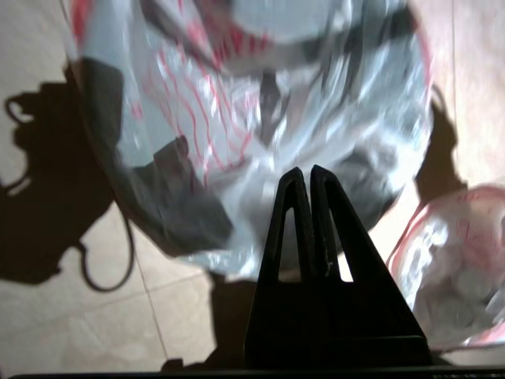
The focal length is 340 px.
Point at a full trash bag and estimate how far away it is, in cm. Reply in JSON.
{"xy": [471, 263], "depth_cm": 60.4}
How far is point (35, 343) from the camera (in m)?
0.459
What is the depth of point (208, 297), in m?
0.533
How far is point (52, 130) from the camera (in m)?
0.438
